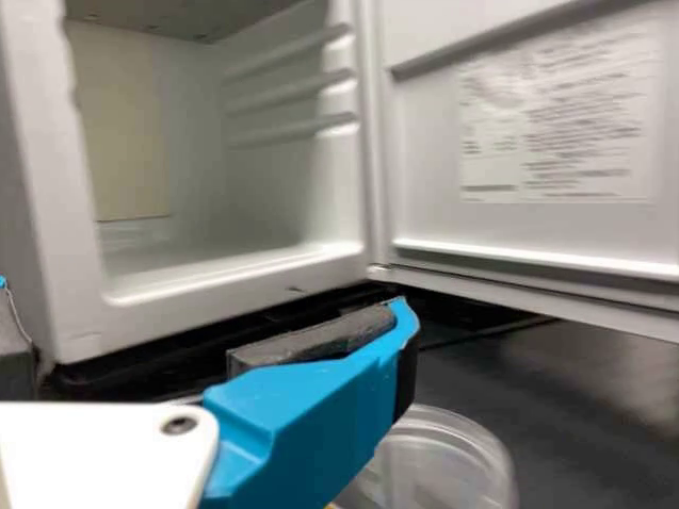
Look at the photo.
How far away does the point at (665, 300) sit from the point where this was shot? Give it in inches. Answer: 12 inches
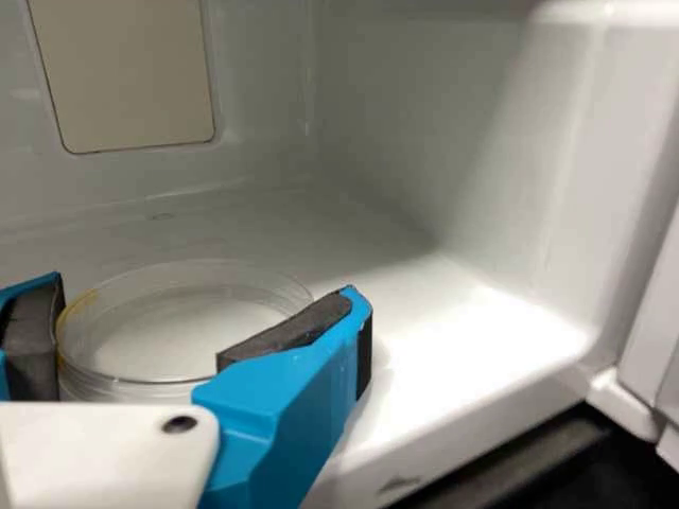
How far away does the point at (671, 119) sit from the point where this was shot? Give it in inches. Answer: 6 inches
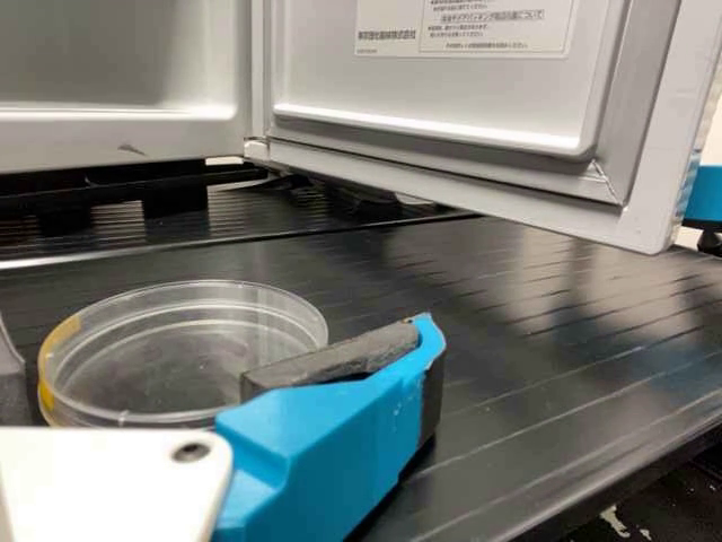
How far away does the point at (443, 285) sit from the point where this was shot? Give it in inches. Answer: 12 inches
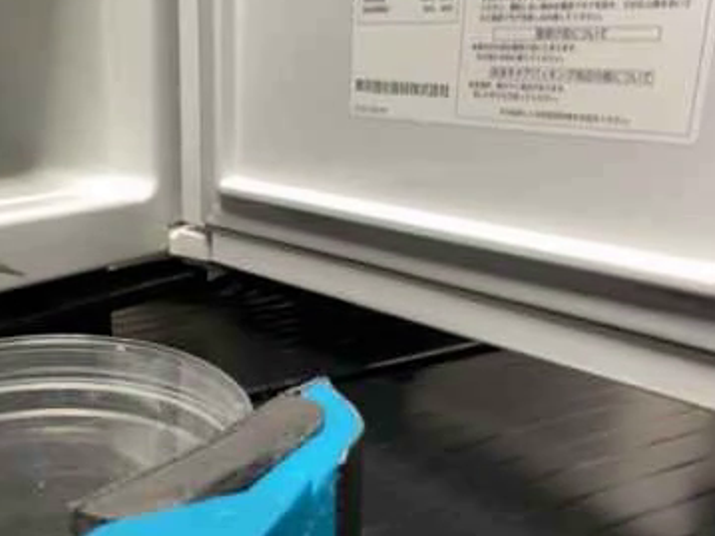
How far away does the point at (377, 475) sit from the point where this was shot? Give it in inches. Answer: 14 inches
